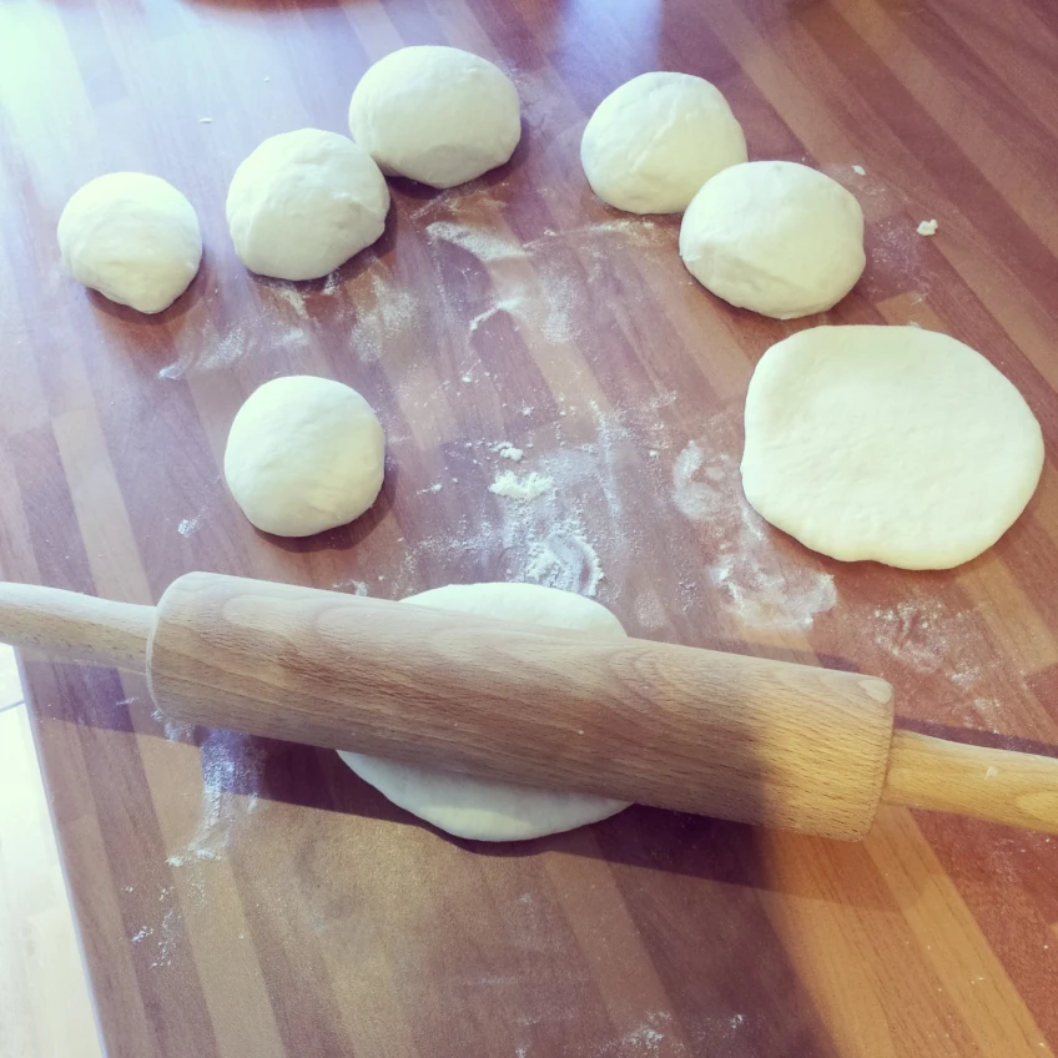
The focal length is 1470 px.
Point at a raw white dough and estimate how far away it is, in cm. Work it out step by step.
Position in the image: (887, 444)
Opposite edges: (747, 414), (1037, 479)
Apparent span = √((1037 - 747)² + (479 - 414)²) = 297 px
Actual span ≈ 11.6 cm
Distance = focal length · actual span / apparent span = 1470 · 11.6 / 297 = 57.4 cm
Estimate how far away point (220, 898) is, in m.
0.527
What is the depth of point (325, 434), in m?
0.561
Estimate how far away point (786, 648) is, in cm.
55.6
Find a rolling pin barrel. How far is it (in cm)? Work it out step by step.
Position in the image: (528, 704)
Opposite edges: (154, 639), (887, 759)
Apparent span = √((887 - 154)² + (759 - 639)²) = 743 px
Actual span ≈ 24.4 cm
Distance = focal length · actual span / apparent span = 1470 · 24.4 / 743 = 48.3 cm
